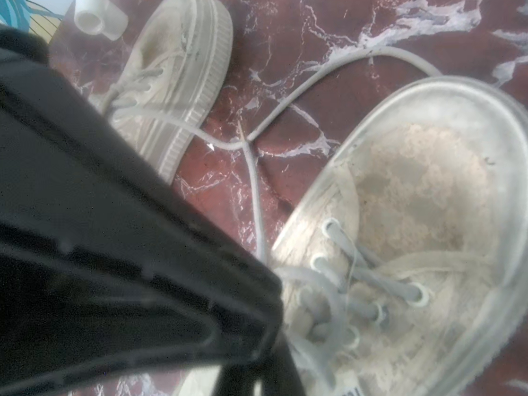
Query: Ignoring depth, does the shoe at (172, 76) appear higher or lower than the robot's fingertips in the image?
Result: In the image, the shoe at (172, 76) appears higher than the robot's fingertips.
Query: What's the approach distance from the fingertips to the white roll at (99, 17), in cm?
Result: That'd be 35.6 cm.
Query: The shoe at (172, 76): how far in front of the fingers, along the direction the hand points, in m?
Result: 0.194 m or so.
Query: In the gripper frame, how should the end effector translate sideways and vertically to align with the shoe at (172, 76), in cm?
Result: To center the shoe at (172, 76) on the tool axis, the gripper moves 6.8 cm to the left and 2.9 cm up.
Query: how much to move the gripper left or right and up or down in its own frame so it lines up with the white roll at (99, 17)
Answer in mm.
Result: The gripper should go 192 mm to the left and 59 mm up.
